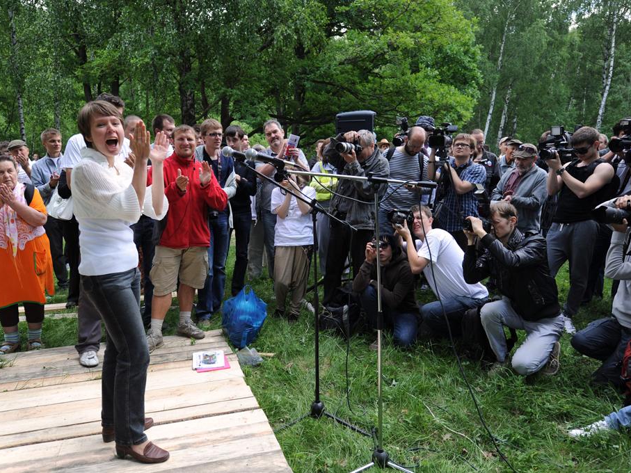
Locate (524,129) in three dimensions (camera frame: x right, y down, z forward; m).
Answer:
(10.81, -5.53, 23.28)

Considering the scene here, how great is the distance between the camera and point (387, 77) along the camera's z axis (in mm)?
12957

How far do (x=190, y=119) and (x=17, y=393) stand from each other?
9513mm

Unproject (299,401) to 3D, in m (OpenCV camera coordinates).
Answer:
(-0.11, 1.11, 3.02)

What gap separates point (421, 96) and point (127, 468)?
1261 cm

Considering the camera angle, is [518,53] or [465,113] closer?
[465,113]

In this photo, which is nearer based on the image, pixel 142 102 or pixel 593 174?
pixel 593 174

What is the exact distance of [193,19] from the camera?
9.88 m

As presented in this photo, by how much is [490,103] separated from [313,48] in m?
11.8

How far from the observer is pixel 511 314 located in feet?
11.3

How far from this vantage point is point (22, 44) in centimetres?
1221

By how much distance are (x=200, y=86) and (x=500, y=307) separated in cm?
969

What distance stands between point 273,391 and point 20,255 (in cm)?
237

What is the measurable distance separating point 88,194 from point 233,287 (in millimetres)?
3051

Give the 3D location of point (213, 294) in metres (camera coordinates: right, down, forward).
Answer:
(-1.04, 0.59, 4.56)

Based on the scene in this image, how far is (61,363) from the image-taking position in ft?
11.2

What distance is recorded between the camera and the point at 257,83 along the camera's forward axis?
1171 centimetres

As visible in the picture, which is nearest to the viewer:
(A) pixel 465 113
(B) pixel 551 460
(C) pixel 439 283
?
(B) pixel 551 460

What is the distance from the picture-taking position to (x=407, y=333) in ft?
12.7

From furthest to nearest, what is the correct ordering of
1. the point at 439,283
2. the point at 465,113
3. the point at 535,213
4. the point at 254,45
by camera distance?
the point at 465,113
the point at 254,45
the point at 535,213
the point at 439,283

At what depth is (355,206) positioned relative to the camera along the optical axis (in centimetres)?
428

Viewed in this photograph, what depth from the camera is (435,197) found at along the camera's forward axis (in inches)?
203

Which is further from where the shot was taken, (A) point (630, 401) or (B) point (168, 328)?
(B) point (168, 328)
